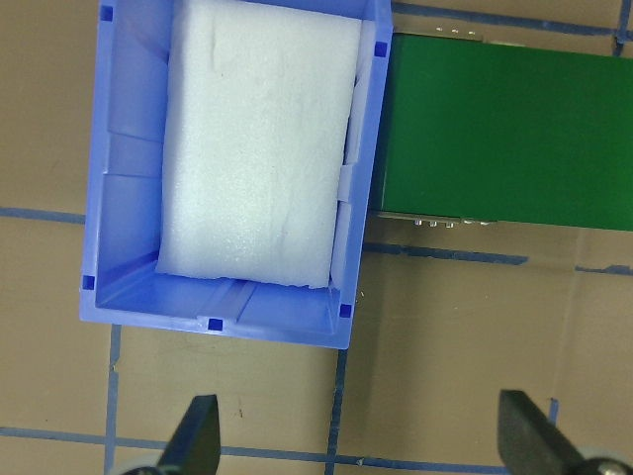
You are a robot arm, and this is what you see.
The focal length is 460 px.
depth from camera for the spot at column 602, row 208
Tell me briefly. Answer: About 40 centimetres from the camera.
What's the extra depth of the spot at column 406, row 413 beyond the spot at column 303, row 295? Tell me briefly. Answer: by 7 centimetres
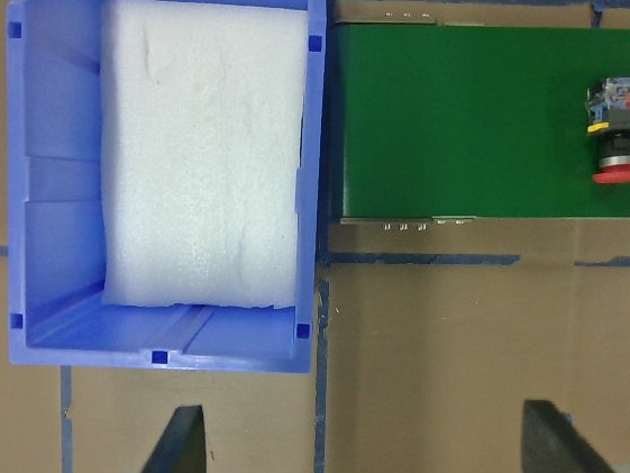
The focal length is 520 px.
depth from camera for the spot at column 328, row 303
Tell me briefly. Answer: About 49 centimetres from the camera.
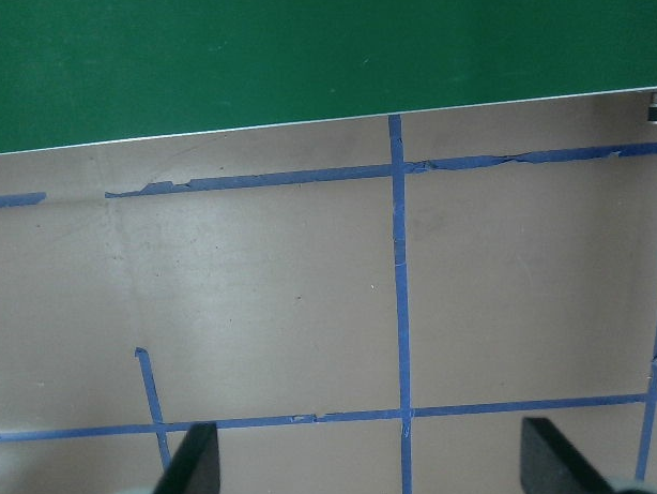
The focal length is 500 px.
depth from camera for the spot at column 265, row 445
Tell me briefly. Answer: About 50 centimetres from the camera.
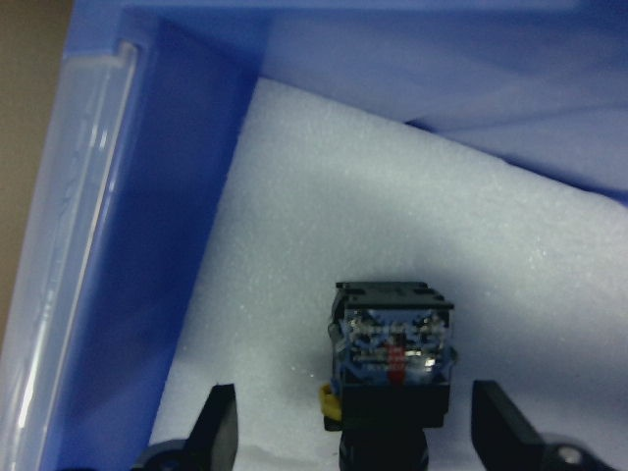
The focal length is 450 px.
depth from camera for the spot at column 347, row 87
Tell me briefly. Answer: About 12 centimetres from the camera.
